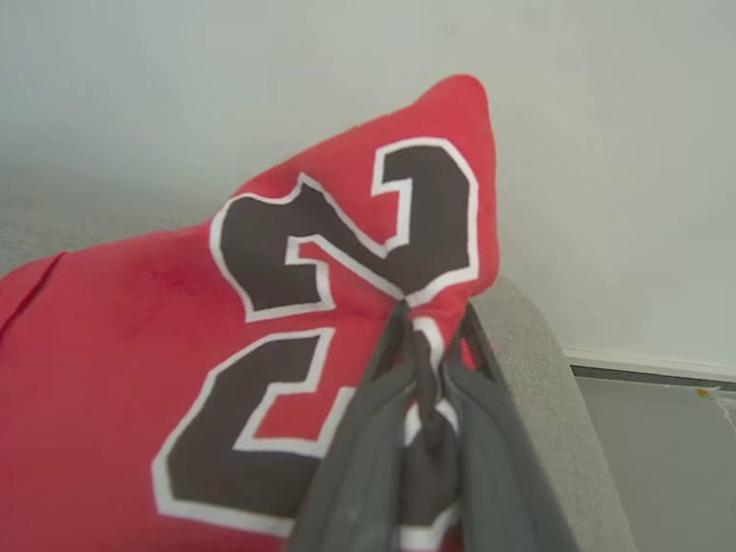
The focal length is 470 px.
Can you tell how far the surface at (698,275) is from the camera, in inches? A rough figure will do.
~19 inches
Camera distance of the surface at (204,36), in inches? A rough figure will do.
~13 inches
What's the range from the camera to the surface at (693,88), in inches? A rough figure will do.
~13 inches
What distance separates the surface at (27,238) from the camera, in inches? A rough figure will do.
~10 inches
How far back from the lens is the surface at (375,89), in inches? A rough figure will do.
~14 inches
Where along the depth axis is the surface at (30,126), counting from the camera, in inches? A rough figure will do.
~15 inches
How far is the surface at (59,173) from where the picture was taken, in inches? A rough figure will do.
~17 inches
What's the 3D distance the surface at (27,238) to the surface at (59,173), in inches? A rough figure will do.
~8 inches
